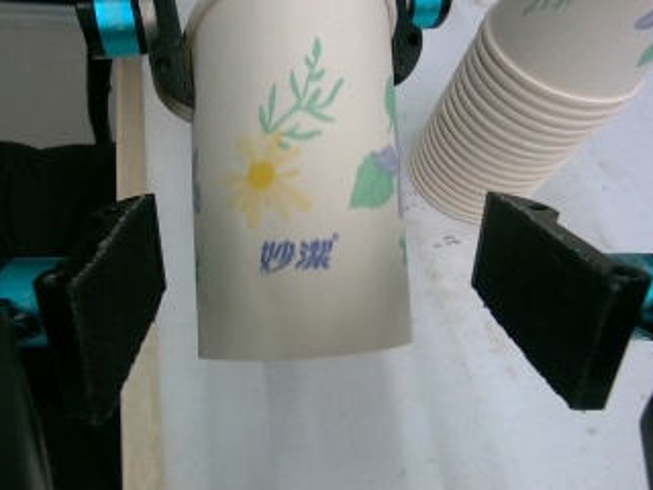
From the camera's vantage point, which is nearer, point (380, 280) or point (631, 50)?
point (380, 280)

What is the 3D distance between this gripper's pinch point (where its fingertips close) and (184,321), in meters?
0.114

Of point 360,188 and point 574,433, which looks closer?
point 360,188

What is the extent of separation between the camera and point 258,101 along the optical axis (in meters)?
0.091

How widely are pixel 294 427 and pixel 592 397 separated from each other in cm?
13.8

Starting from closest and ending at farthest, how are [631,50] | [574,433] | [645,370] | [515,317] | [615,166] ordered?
[515,317] → [631,50] → [574,433] → [645,370] → [615,166]

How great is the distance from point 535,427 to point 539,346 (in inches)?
6.21

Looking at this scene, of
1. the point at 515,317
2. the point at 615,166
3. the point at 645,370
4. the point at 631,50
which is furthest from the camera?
the point at 615,166

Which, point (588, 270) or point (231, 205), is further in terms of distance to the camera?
point (231, 205)

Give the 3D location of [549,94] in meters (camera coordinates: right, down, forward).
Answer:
(0.090, -0.061, 0.189)

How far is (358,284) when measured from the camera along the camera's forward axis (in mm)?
92

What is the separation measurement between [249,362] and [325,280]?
12.5cm

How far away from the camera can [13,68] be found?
1.025 meters

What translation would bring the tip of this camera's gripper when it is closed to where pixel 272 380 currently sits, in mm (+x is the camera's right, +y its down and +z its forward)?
(-22, 55, 85)

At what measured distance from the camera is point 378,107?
98mm

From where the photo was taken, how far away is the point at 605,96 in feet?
0.620

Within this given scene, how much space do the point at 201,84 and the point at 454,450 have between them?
18.2cm

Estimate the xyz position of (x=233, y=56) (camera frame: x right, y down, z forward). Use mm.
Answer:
(-20, -41, 94)

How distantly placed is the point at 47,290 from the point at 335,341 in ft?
0.174

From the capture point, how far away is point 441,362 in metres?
0.219

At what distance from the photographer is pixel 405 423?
0.661 ft

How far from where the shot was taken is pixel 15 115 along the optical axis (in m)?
0.959

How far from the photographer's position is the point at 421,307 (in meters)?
0.232

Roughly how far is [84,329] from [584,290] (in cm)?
7.8

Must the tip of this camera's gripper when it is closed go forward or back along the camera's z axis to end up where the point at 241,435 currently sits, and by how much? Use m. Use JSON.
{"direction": "forward", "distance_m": 0.071}

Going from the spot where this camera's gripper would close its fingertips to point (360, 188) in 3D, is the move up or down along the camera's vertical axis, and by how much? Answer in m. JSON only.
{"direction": "up", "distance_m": 0.018}

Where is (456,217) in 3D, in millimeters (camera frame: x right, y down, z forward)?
(74, -16, 263)
